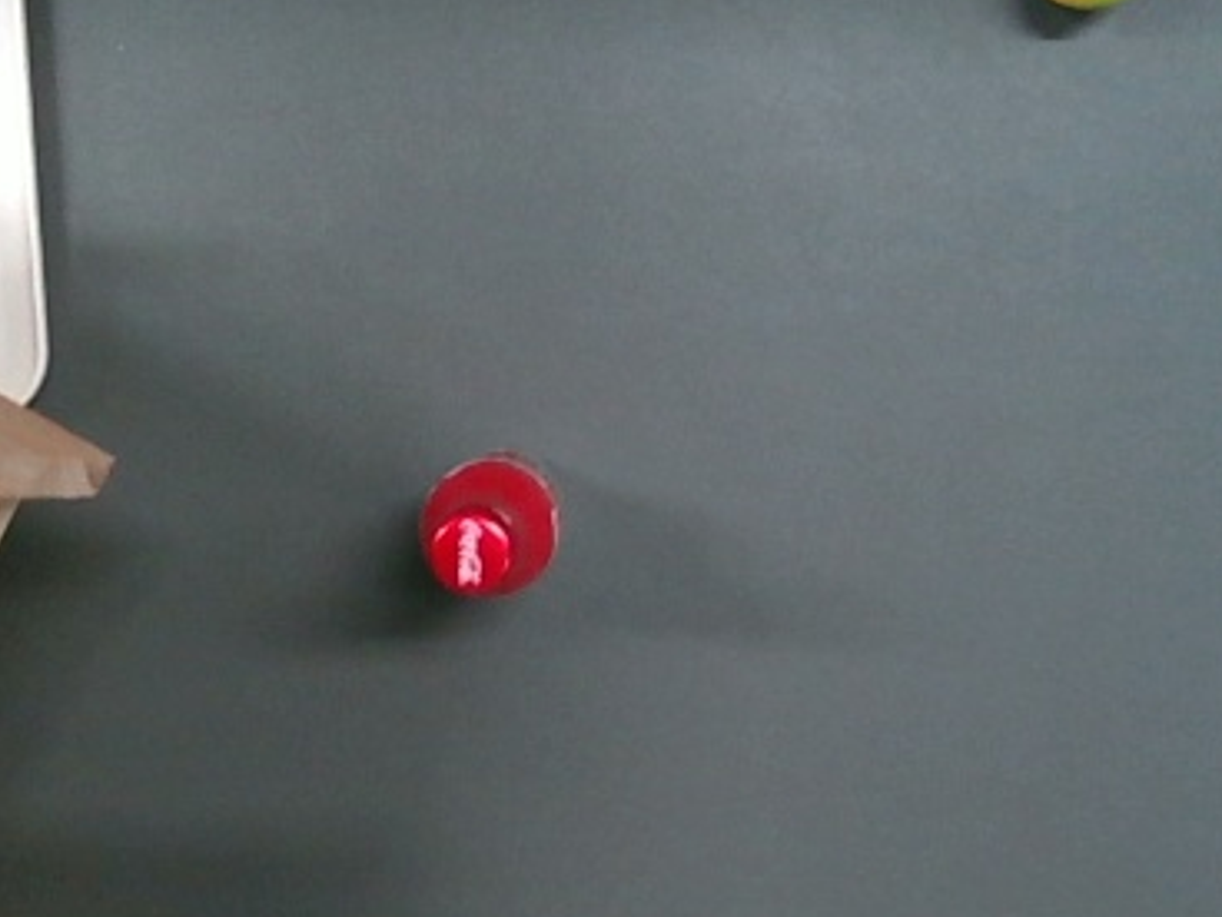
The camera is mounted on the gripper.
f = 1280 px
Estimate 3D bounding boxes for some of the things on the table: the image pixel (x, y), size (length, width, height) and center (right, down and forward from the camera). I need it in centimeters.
1. red bottle: [489, 526]; [4.7, 4.1, 20.6]; [-4.1, 2.0, 50.0] cm

